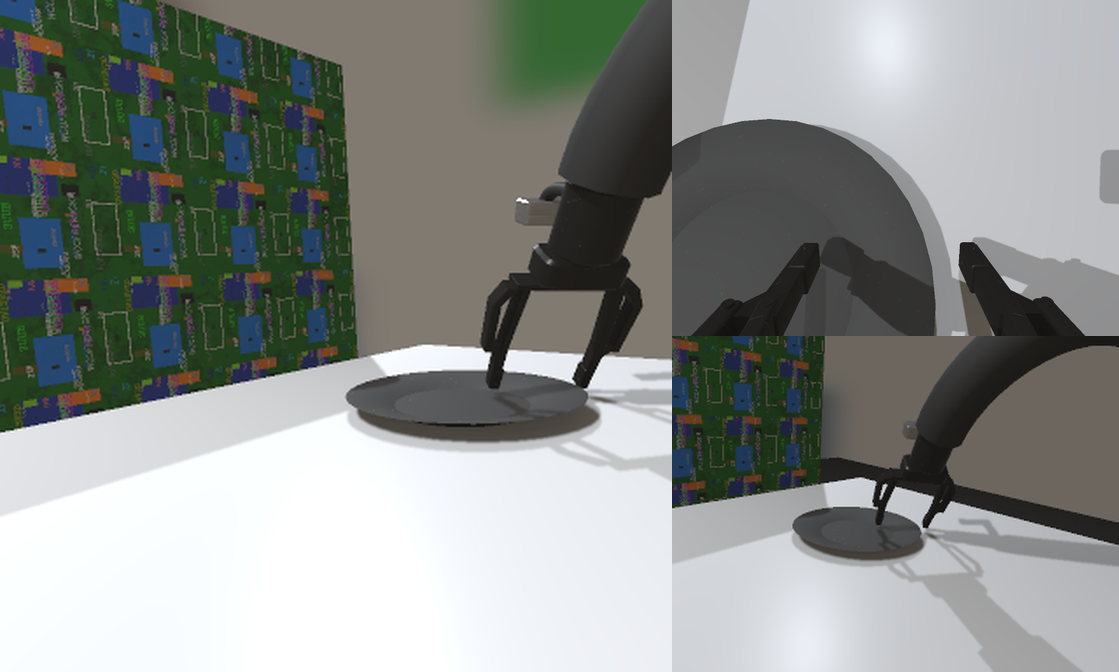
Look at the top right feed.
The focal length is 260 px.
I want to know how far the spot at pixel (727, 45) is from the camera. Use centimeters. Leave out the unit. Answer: 22.1
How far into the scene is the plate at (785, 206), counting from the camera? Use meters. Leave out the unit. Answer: 0.173
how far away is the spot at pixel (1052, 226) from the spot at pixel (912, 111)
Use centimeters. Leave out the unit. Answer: 12.3
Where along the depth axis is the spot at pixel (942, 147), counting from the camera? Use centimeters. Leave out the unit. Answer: 18.5
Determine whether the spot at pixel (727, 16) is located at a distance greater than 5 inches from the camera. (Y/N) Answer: Y
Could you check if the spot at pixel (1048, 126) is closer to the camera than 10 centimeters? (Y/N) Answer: N
